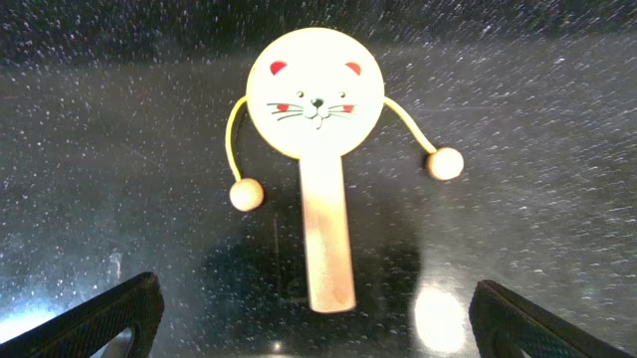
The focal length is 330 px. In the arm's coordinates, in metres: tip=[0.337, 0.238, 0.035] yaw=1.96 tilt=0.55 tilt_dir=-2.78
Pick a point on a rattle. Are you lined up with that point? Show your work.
Rattle: at (316, 94)
Going straight down, the gripper lands at: (317, 275)
Offset right in the picture ≈ -0.002 m
Offset up in the picture ≈ 0.063 m
Picture right, in the arm's axes = (cos(yaw), sin(yaw)) = (cos(1.96), sin(1.96)) = (-0.379, 0.925)
Picture up, in the arm's axes = (-sin(yaw), cos(yaw)) = (-0.925, -0.379)
Move = offset right × picture right + offset up × picture up = -0.002 × (-0.379, 0.925) + 0.063 × (-0.925, -0.379) = (-0.058, -0.026) m
Goal = tip + move = (0.337, 0.238) + (-0.058, -0.026) = (0.279, 0.212) m
Distance to move = √((-0.058)² + (-0.026)²) = 0.064 m
Lined up (within 0.02 m)? 0.064 ≥ 0.02, so no
